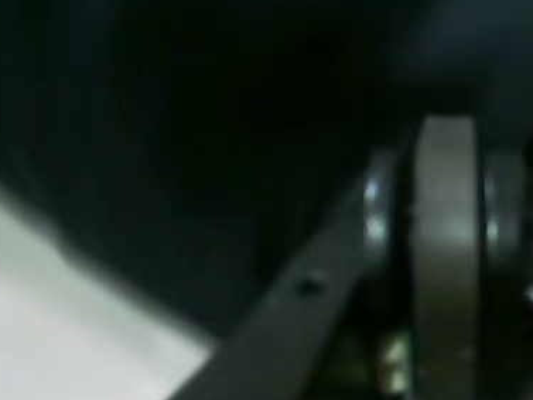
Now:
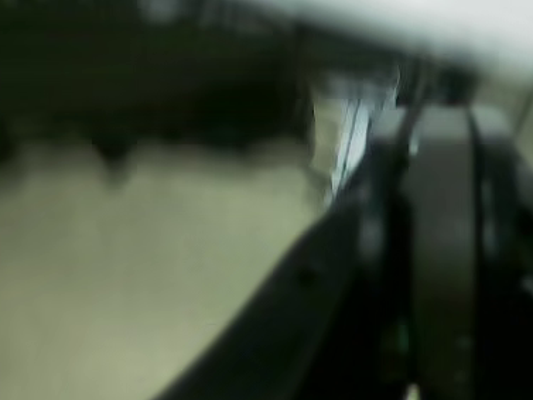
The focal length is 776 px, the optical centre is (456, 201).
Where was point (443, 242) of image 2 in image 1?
moved
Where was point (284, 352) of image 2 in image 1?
on the gripper
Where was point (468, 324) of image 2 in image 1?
on the gripper
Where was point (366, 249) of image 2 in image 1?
on the gripper
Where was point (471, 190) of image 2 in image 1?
on the gripper
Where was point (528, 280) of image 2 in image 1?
on the gripper
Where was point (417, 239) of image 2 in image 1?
on the gripper
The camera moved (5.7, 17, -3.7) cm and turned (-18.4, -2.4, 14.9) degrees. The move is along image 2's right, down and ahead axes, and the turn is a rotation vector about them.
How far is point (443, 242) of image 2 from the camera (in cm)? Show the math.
Match in image 1: it moved, so can't triangulate
Depth by eye ~ 9.2 cm
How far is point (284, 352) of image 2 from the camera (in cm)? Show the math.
Match in image 1: it moves with the camera, so can't triangulate
Depth by eye ~ 7.4 cm
